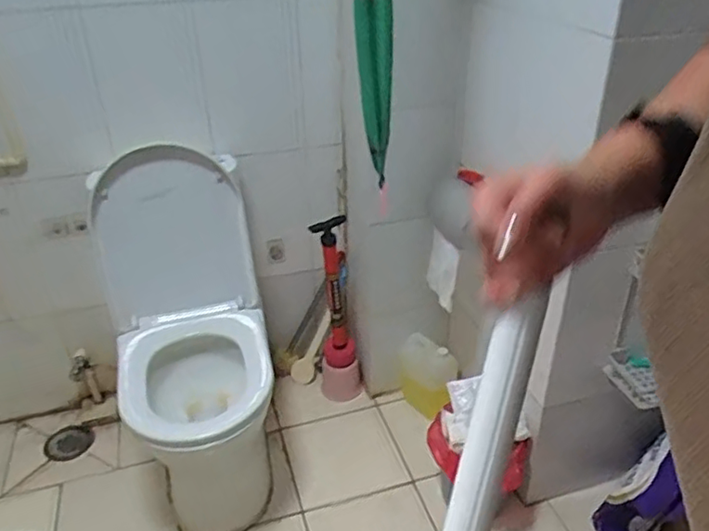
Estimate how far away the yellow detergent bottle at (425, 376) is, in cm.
180.5
